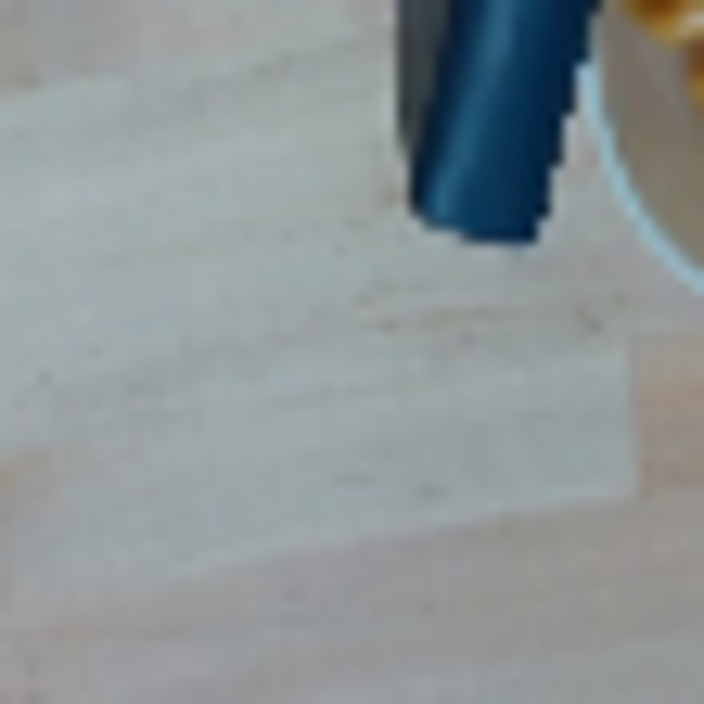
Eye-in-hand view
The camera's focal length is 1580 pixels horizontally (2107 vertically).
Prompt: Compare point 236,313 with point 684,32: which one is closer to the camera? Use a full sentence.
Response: In the depth comparison of point 236,313 and point 684,32, the closer one is point 684,32.

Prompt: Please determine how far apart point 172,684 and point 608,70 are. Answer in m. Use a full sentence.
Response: The straight-line distance between point 172,684 and point 608,70 is 0.185 m.

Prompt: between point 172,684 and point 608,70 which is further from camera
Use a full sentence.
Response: For point 172,684 versus point 608,70, the deeper object is point 172,684.

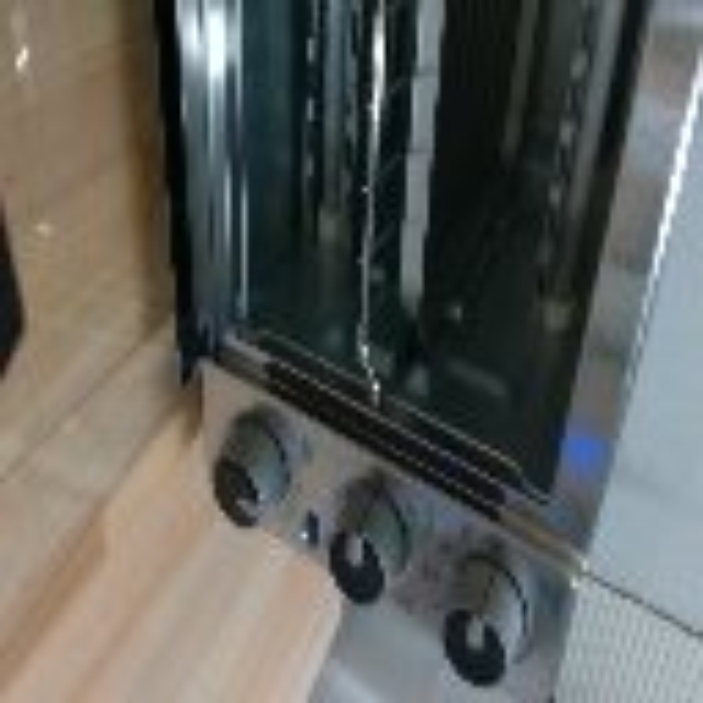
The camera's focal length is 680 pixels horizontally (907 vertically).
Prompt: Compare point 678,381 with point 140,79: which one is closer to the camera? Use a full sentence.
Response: In the depth comparison of point 678,381 and point 140,79, the closer one is point 140,79.

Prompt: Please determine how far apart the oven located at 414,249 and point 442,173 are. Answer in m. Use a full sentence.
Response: The straight-line distance between the oven located at 414,249 and point 442,173 is 0.033 m.

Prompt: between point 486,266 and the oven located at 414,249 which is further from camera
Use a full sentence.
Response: For point 486,266 versus the oven located at 414,249, the deeper object is point 486,266.

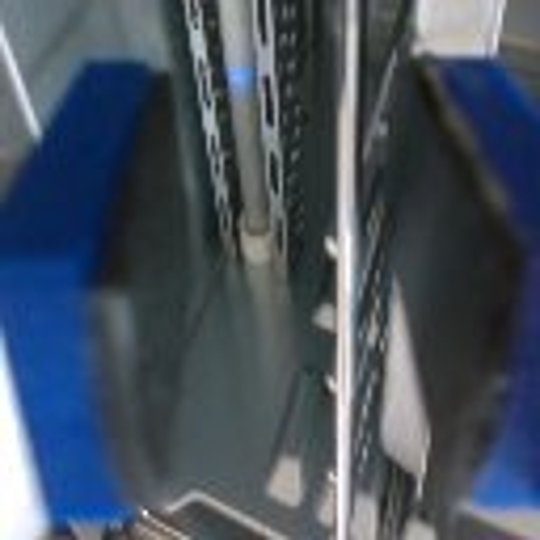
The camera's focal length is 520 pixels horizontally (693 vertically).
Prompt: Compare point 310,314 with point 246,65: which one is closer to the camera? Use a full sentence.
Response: In the depth comparison of point 310,314 and point 246,65, the closer one is point 246,65.

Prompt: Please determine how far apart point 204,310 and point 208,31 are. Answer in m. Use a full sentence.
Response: The straight-line distance between point 204,310 and point 208,31 is 0.088 m.

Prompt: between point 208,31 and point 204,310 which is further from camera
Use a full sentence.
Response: For point 208,31 versus point 204,310, the deeper object is point 204,310.

